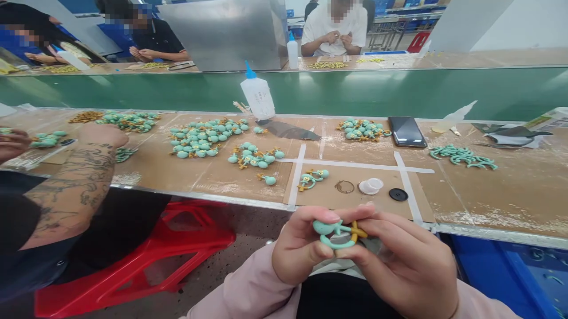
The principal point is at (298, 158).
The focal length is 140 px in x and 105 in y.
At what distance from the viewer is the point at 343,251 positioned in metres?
0.120

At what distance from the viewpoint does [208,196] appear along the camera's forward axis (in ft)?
1.085

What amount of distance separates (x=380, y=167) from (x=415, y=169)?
84 millimetres

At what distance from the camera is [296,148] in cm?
40.7

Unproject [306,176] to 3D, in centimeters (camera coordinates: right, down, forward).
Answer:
(1.7, 5.3, 31.5)

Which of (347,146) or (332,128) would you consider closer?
(347,146)

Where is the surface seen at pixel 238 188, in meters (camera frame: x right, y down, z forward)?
(-0.146, 0.093, 0.338)

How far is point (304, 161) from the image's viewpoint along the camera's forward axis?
0.373 m

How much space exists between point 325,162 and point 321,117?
10.23 inches

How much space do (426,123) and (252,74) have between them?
562mm

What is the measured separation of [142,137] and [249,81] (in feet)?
1.544

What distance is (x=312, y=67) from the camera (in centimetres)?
89.1

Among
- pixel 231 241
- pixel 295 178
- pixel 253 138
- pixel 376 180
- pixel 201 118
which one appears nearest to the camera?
pixel 376 180

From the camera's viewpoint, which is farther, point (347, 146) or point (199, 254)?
point (199, 254)

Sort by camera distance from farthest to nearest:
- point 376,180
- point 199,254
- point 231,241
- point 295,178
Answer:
point 231,241
point 199,254
point 295,178
point 376,180

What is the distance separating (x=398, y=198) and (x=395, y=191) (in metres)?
0.020

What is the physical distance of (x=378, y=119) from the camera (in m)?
0.474

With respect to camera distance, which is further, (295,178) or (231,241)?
(231,241)

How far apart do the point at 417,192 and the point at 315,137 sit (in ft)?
0.991

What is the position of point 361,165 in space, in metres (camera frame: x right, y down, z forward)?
(0.155, 0.021, 0.345)

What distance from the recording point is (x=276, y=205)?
304mm

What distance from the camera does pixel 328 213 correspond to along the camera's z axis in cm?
12.7

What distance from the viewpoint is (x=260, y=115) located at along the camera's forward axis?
0.496 meters
